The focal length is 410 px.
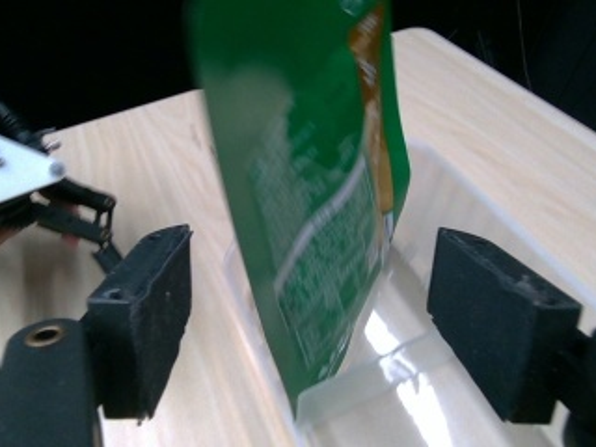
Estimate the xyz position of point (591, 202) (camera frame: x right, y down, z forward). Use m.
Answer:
(0.242, -0.018, 0.350)

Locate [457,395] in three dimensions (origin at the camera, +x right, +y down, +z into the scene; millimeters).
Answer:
(96, 104, 250)

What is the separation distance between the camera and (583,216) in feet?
1.115

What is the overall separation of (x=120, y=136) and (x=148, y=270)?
40.3 centimetres

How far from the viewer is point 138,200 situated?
0.365 meters

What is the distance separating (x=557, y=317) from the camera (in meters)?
0.069

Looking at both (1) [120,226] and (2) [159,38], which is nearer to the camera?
(1) [120,226]

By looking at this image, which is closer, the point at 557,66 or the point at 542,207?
the point at 542,207

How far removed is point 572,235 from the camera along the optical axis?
12.92 inches

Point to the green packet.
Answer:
(315, 215)

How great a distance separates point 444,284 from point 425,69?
45.5 centimetres

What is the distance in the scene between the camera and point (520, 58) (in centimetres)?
125.3

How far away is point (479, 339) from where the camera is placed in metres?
0.084

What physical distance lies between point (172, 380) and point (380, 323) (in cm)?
14.4

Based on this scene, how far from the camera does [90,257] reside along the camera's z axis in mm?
322

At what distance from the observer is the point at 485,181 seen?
36.8 centimetres

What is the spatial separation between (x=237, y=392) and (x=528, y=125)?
37.4cm

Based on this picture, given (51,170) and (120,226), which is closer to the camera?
(51,170)
